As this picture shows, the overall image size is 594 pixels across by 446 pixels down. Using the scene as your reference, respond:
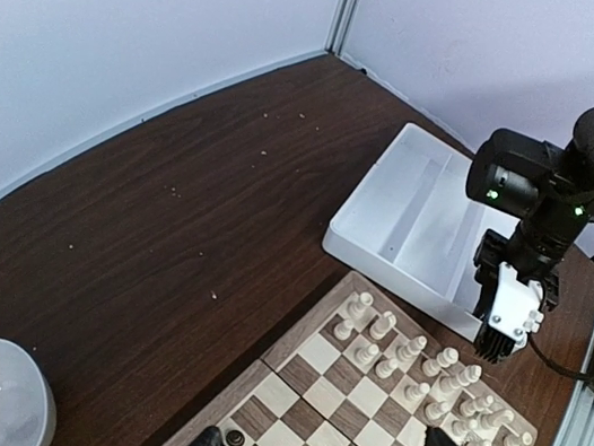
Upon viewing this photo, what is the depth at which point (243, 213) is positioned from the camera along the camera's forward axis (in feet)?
1.483

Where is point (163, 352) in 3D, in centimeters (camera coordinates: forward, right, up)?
(33.6, -13.0, -12.2)

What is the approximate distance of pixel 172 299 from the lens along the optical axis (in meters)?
0.370

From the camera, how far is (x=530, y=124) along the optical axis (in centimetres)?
58.6

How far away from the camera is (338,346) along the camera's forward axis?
0.347 metres

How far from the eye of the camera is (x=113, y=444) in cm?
27.3

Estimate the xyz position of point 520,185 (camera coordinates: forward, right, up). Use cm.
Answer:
(27.9, 18.5, 3.4)

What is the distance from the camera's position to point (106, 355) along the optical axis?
0.322m

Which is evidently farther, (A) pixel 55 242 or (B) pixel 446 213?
(B) pixel 446 213

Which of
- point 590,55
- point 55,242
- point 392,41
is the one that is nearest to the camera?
point 55,242

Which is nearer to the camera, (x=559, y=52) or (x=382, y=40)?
(x=559, y=52)

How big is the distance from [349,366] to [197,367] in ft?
0.475

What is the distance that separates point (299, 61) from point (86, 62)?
1.360 feet

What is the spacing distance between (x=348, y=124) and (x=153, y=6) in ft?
1.148

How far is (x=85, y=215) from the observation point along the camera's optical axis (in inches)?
16.15

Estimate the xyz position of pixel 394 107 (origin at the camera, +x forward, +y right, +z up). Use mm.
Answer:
(663, 177, 214)

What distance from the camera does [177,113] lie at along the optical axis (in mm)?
546

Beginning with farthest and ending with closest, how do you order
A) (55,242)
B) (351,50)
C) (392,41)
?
(351,50)
(392,41)
(55,242)

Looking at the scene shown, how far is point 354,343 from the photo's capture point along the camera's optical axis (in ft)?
1.154

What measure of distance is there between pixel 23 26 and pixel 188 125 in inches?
10.82

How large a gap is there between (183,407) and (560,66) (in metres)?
0.719

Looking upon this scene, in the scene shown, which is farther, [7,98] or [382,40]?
[382,40]

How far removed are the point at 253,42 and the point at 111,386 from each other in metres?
0.575
